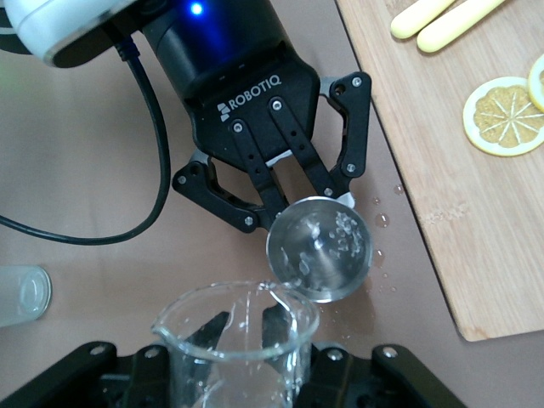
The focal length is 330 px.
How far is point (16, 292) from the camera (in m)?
0.385
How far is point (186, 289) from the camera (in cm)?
34.4
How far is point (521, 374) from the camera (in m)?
0.235
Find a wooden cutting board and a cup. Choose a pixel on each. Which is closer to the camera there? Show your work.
Wooden cutting board: at (478, 201), depth ≈ 24.1 cm
Cup: at (236, 337), depth ≈ 13.4 cm
Comparison: 13.4 < 24.1
Answer: cup
